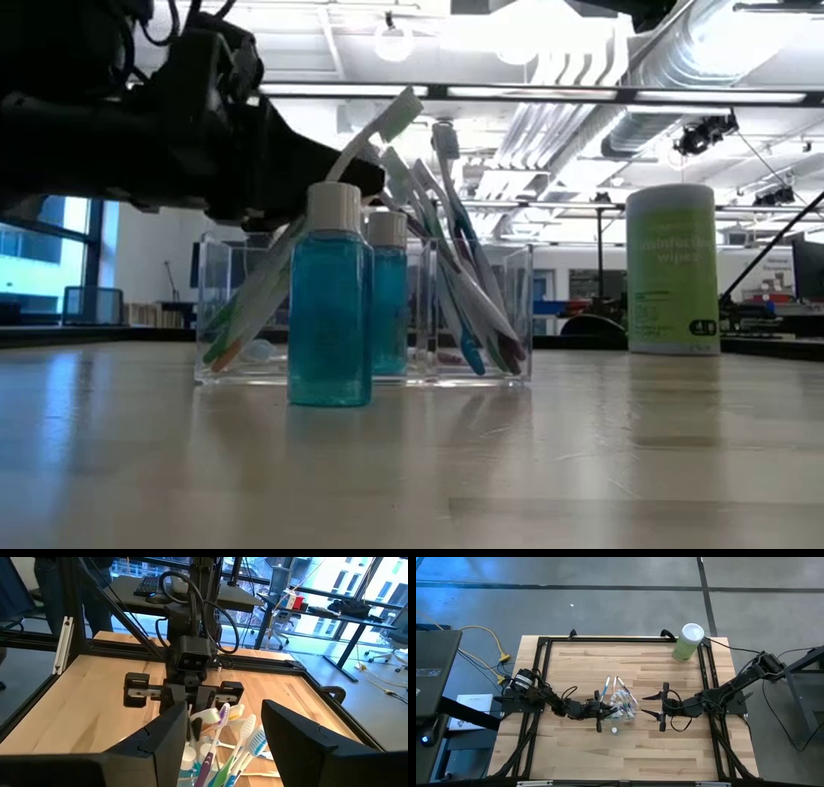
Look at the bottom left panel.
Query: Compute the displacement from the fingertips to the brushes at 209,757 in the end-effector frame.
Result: Left by 0.009 m, down by 0.134 m and forward by 0.107 m.
